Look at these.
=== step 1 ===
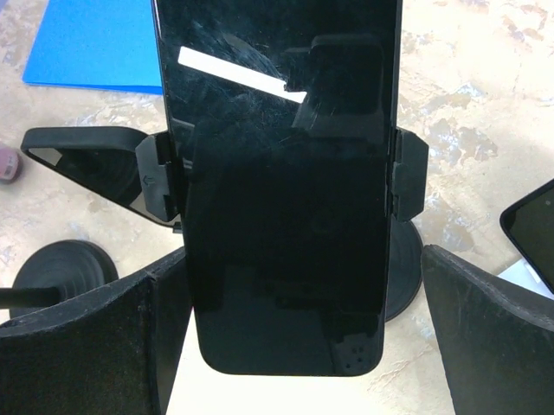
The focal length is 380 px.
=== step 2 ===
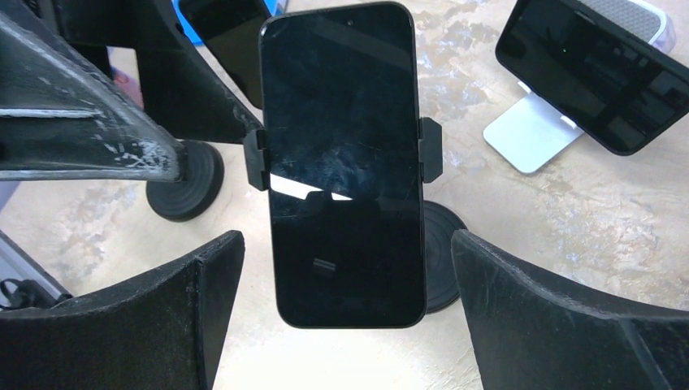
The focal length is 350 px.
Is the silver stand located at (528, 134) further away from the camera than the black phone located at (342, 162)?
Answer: Yes
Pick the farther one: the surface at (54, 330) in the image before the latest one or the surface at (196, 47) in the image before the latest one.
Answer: surface at (196, 47) in the image before the latest one
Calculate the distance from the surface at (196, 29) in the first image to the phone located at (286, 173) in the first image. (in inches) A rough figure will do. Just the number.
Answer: 2
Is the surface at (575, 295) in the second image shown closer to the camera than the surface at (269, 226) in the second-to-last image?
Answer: Yes
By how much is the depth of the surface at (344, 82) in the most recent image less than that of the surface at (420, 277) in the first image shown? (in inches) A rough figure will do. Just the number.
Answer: 5
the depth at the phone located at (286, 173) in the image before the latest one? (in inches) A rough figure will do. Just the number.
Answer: 5
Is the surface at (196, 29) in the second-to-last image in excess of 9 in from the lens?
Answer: No
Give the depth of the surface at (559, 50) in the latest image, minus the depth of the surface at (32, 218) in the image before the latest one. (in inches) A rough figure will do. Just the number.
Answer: -6
